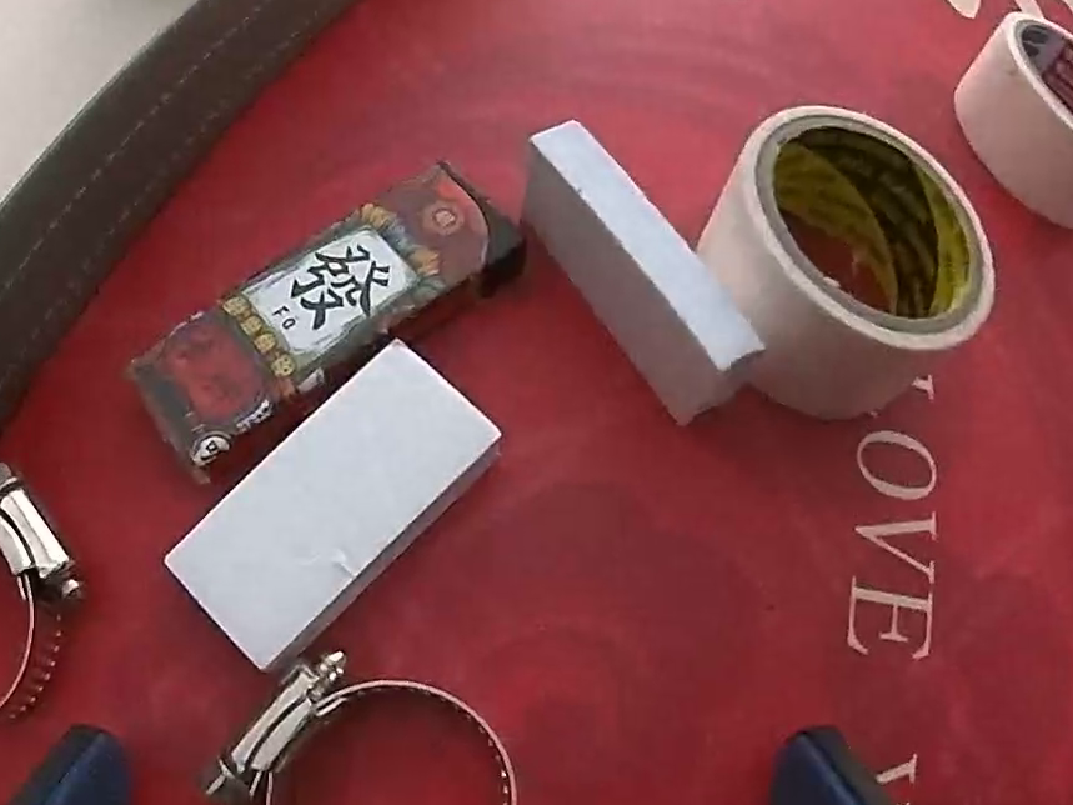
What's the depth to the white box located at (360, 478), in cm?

11.2 centimeters

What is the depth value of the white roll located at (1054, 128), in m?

0.117 meters

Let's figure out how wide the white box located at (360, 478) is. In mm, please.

24 millimeters

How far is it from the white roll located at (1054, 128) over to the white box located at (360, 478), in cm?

17.2 centimeters

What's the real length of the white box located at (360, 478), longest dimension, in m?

0.050 meters

